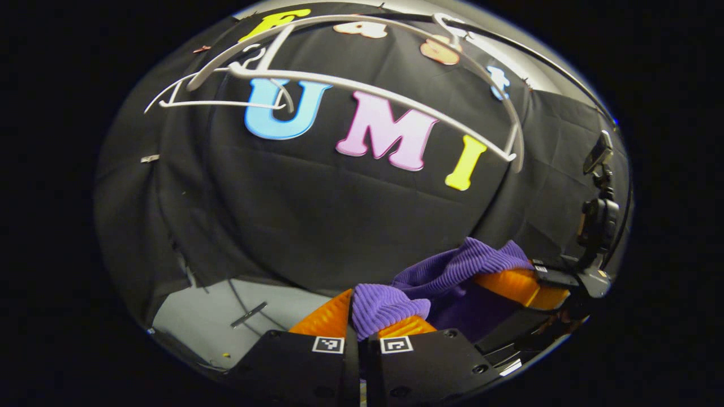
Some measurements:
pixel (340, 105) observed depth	17.2 in.
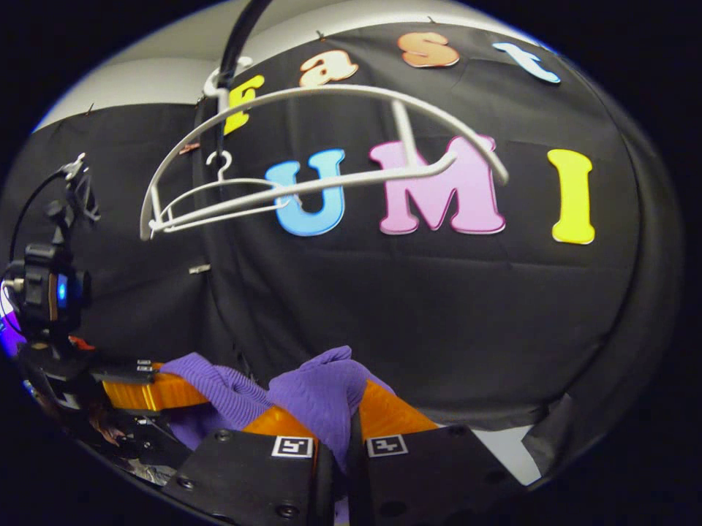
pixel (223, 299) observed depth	39.6 in.
